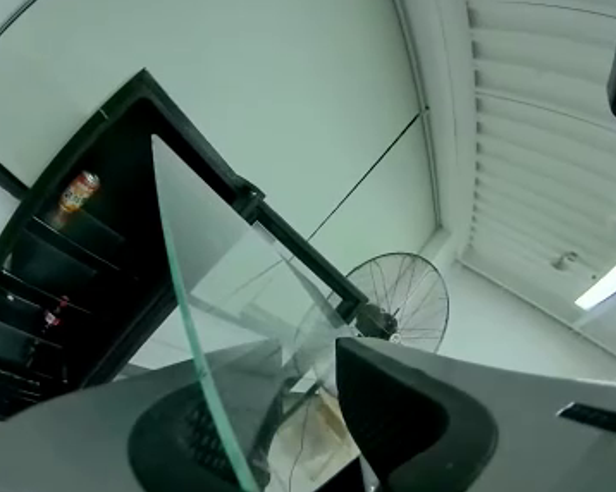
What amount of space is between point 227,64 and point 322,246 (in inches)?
48.00

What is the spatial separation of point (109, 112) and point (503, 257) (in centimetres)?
397.9

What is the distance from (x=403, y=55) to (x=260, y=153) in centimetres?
125.4

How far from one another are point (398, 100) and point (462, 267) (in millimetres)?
2831

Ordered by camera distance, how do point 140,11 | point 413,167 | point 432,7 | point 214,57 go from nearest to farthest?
1. point 140,11
2. point 214,57
3. point 432,7
4. point 413,167

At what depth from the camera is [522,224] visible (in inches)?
91.89

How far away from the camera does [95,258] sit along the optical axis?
65.1 cm

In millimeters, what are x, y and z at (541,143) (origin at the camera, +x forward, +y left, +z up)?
(1529, -1837, 753)

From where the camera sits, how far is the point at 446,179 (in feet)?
7.777

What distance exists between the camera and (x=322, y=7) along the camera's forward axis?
0.944 m

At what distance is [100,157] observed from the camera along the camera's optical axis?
0.508m

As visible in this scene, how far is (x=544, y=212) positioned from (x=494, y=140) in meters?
0.885

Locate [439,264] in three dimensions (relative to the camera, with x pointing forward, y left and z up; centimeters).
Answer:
(311.3, -167.0, -25.3)

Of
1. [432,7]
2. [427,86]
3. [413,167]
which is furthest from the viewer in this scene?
[413,167]

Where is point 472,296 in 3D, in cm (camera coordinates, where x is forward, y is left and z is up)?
(324.1, -225.3, -73.8)

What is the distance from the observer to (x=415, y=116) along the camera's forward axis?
1791 mm

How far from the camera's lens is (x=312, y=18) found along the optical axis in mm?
946

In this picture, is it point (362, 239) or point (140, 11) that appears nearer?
point (140, 11)

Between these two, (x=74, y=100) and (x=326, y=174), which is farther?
(x=326, y=174)

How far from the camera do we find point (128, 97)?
0.348 m

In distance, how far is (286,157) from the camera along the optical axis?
1239 millimetres

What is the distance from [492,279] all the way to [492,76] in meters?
2.772

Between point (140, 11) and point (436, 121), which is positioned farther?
point (436, 121)
